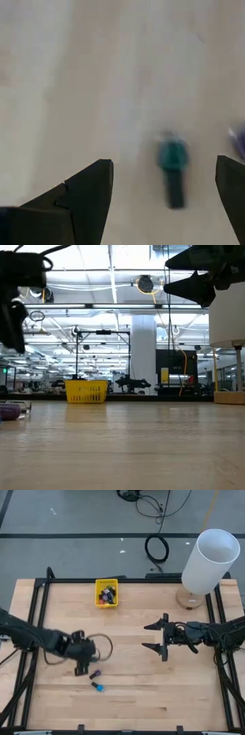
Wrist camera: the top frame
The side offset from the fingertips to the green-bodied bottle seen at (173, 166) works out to 0.015 meters right.
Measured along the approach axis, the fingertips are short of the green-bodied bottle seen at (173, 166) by 0.071 meters.
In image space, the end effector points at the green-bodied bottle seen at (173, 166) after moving down.
